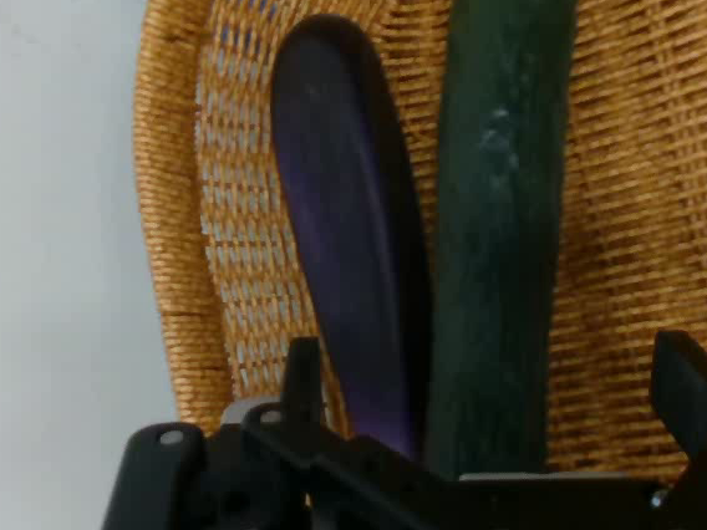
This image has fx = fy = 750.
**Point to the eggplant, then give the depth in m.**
(341, 197), 0.265 m

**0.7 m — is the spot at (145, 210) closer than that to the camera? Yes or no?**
yes

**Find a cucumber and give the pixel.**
(504, 222)

